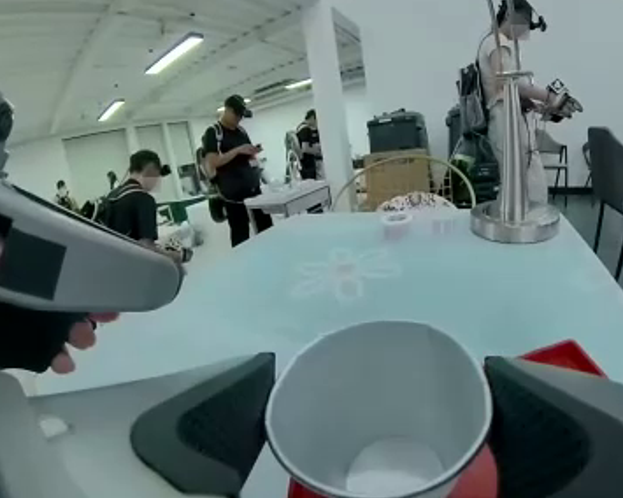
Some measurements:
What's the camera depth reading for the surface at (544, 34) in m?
1.48

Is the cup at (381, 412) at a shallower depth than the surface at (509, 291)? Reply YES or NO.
YES

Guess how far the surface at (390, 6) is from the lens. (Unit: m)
2.24

